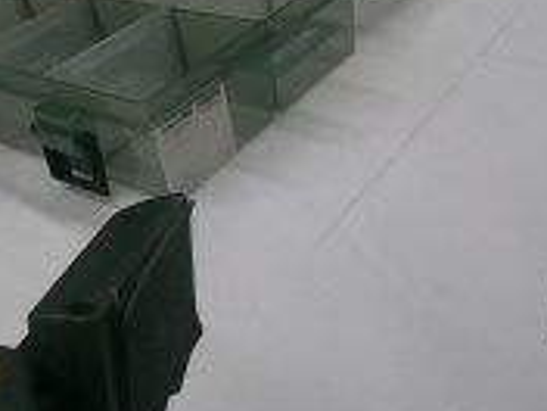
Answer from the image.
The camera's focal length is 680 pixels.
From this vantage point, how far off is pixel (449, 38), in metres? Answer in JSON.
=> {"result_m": 0.303}
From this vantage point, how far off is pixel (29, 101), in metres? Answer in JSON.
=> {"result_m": 0.242}
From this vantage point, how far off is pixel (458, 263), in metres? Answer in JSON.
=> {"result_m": 0.195}
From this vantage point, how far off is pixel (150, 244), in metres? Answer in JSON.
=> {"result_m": 0.084}
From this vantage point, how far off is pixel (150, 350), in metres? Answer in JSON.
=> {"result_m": 0.080}
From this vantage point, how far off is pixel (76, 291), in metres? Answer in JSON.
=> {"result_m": 0.074}
